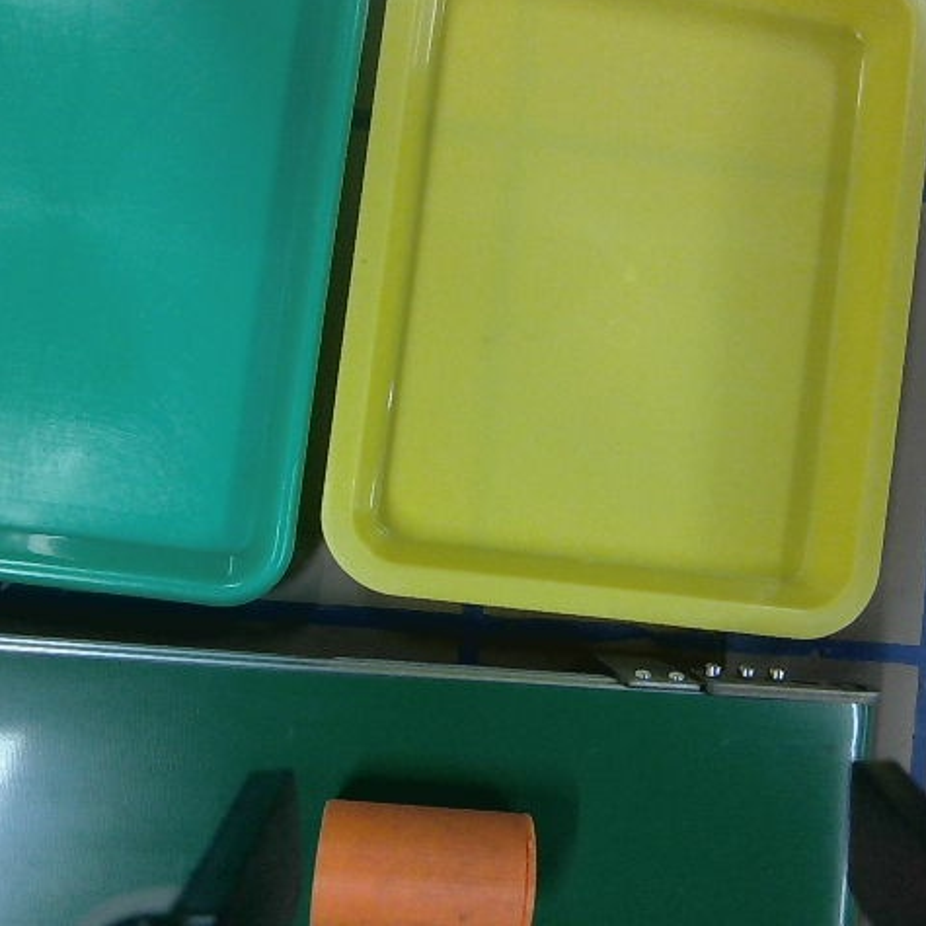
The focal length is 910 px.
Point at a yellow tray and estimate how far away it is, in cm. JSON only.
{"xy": [626, 336], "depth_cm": 44.6}
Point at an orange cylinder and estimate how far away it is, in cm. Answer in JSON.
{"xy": [398, 866], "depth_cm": 34.7}
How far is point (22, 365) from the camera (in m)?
0.413
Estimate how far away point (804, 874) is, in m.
0.385
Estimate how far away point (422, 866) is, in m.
0.347
